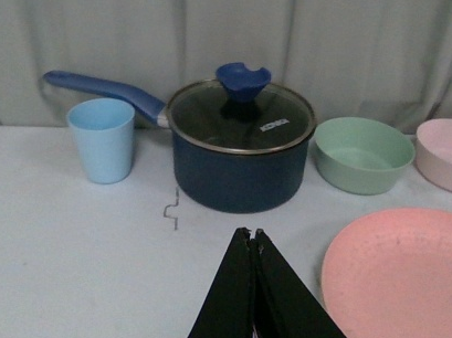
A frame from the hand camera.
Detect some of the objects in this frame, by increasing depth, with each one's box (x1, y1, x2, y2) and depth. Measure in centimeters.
- dark blue saucepan: [44, 63, 316, 213], 48.5 cm
- light blue cup: [66, 98, 135, 183], 54.5 cm
- green bowl: [314, 117, 416, 196], 58.5 cm

